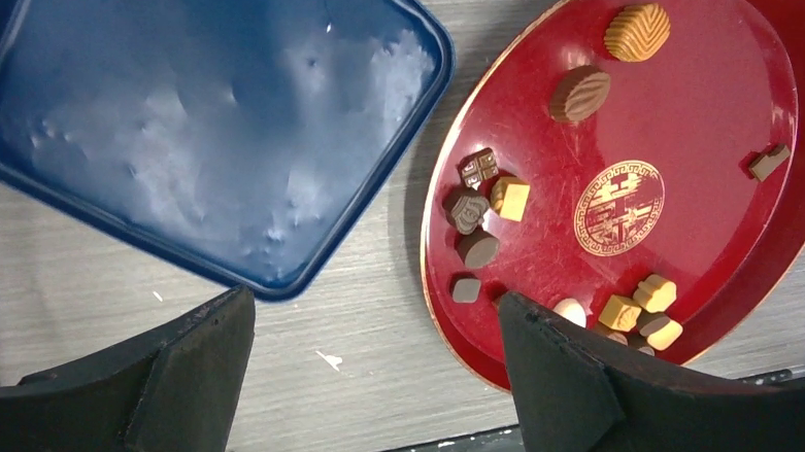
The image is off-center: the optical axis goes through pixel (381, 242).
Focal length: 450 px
In the camera's frame, with x forward, y right, z up, what is the (x, y, z) position of the illegible gold emblem in meters?
(0.307, 0.166, 0.027)

Identify the blue lid and give its position relative to the camera as x, y, z in meters, using the axes x forward, y right, z up.
(0.232, -0.092, 0.066)

